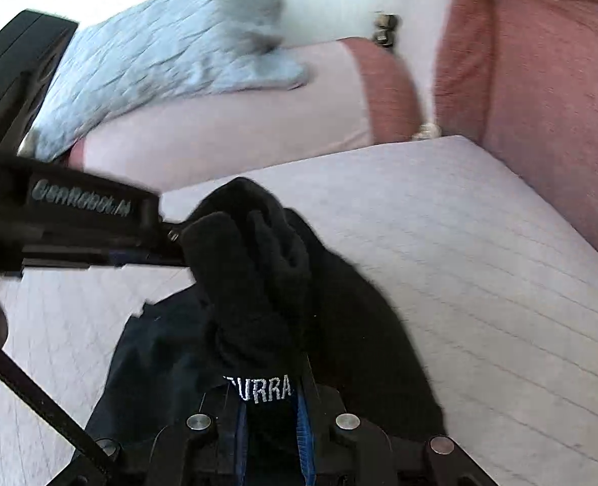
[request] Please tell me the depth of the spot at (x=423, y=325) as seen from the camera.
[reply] Maybe 9 inches.
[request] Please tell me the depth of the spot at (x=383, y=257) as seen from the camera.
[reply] Maybe 12 inches.
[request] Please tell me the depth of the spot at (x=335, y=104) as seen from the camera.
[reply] Maybe 21 inches.
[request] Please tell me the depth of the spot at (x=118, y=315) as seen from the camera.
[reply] Maybe 12 inches.
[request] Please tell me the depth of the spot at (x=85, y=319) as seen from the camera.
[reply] Maybe 12 inches.
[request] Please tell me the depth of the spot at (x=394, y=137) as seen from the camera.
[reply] Maybe 22 inches.
